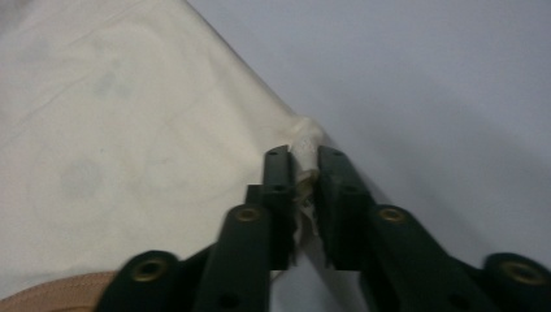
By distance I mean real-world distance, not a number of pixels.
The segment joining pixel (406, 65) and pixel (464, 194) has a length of 6.2 cm.
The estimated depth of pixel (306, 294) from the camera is 9.5 cm.
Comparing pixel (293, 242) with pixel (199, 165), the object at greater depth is pixel (199, 165).
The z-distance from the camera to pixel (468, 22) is 13.2 cm.
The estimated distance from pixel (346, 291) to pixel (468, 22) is 13.3 cm.
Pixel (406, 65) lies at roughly 12.7 cm from the camera.
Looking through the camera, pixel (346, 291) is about 9.0 cm away.
